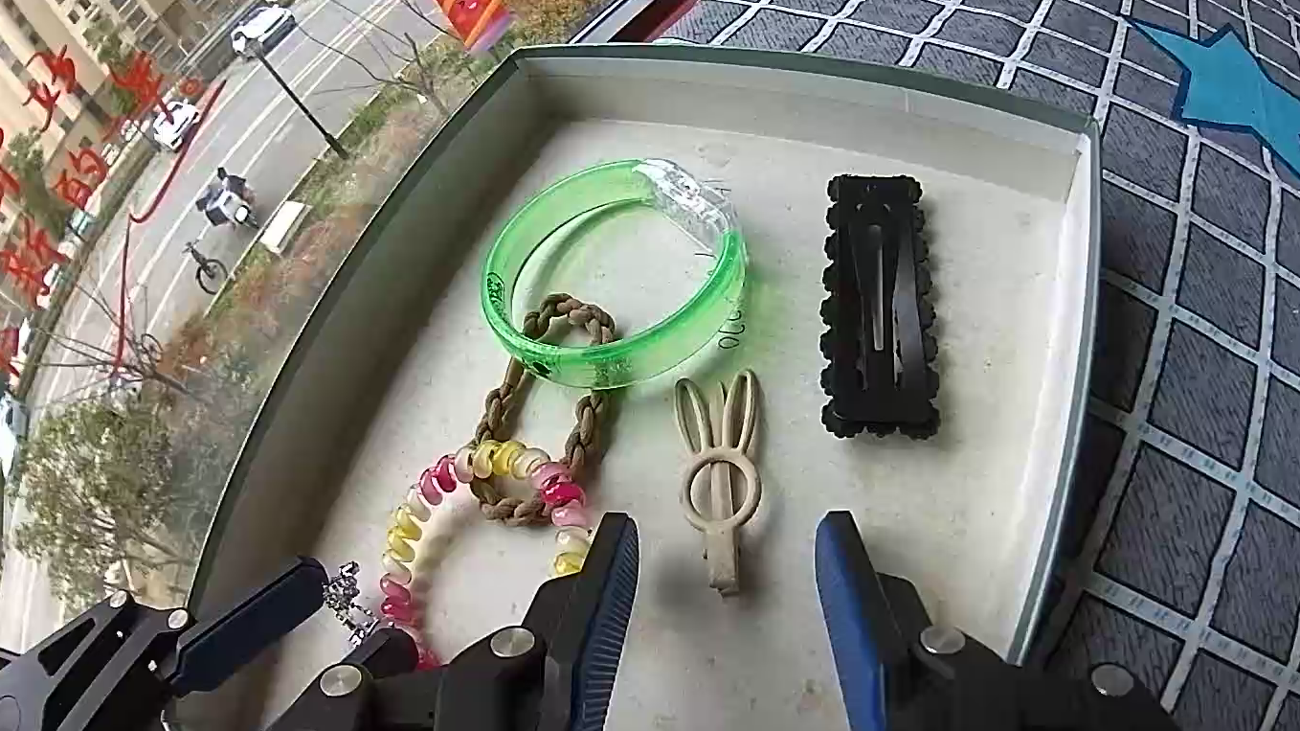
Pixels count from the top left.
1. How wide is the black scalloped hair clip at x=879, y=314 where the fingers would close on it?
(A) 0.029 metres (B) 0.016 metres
(A) 0.029 metres
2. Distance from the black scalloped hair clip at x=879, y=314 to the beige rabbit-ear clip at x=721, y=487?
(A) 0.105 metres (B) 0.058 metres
(B) 0.058 metres
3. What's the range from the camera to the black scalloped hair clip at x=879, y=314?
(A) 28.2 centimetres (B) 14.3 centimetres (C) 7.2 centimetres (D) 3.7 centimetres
(B) 14.3 centimetres
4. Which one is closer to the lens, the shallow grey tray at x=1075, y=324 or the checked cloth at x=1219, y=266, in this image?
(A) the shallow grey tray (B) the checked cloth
(A) the shallow grey tray
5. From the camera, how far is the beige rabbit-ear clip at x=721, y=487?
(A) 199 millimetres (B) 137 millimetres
(B) 137 millimetres
